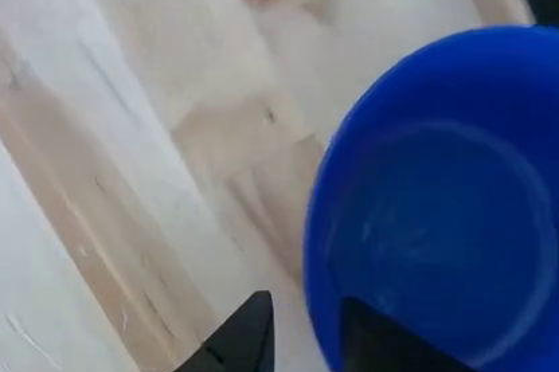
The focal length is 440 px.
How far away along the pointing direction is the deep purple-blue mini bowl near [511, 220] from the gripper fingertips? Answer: 5.6 centimetres
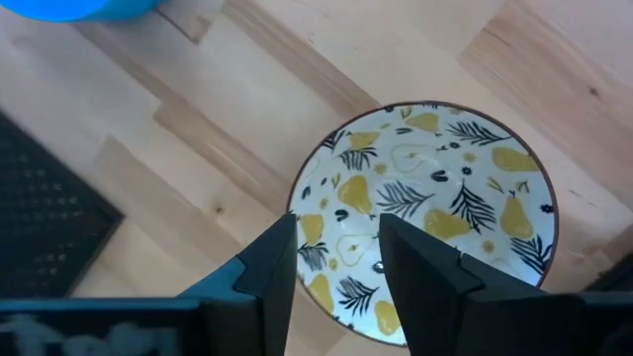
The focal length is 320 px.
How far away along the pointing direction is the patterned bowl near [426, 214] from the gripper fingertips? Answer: 7.0 centimetres
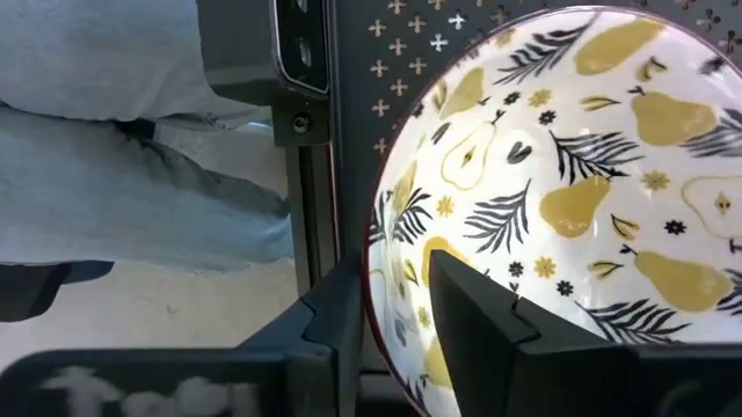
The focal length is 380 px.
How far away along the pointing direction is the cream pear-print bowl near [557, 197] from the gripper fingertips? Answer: 3.4 centimetres
